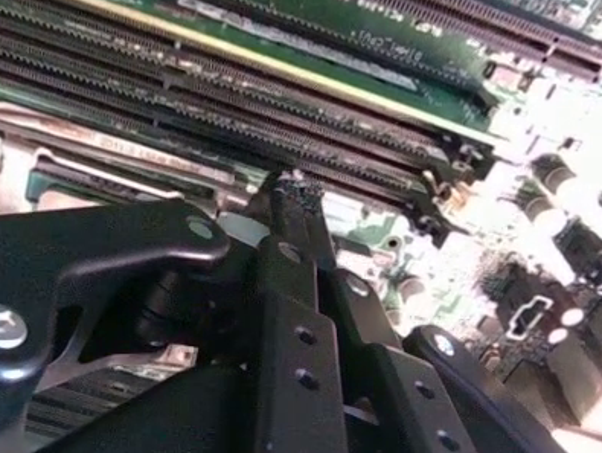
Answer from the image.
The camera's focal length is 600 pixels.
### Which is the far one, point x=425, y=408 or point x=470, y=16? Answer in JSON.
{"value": "point x=470, y=16"}

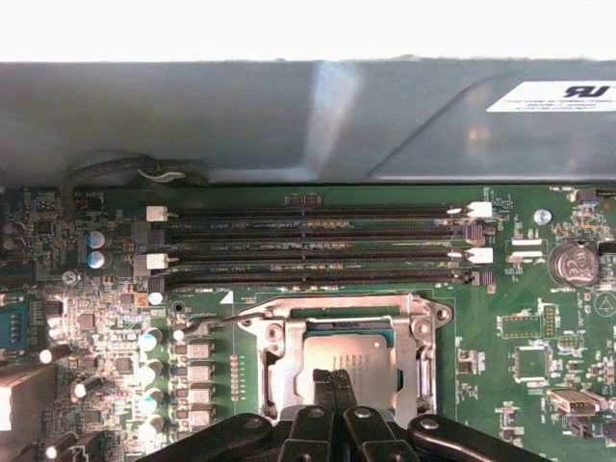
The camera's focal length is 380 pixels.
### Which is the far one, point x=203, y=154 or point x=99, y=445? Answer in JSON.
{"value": "point x=99, y=445"}

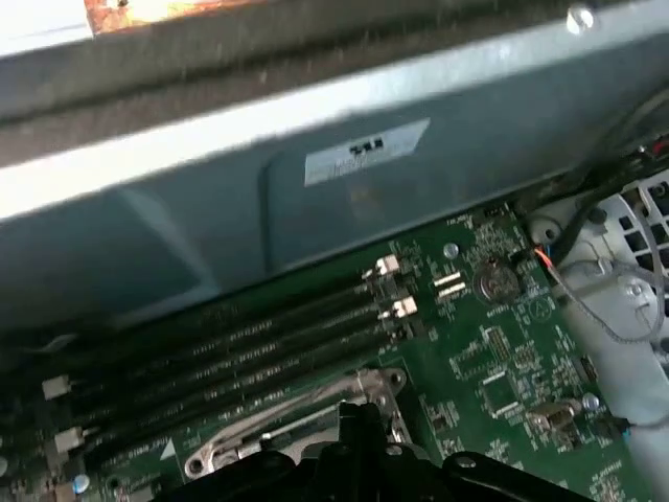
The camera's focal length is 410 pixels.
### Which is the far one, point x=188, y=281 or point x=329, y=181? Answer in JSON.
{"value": "point x=188, y=281"}

